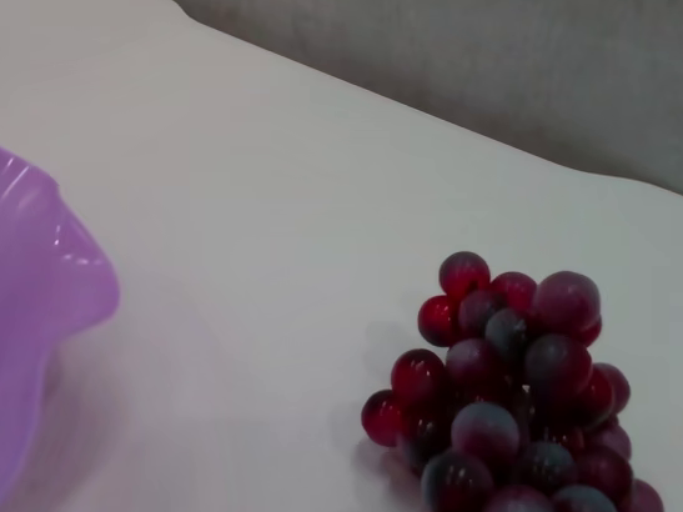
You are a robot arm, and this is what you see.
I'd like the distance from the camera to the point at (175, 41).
about 55.2 centimeters
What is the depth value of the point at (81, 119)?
about 43.0 centimeters
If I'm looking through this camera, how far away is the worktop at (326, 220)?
about 38.5 centimeters
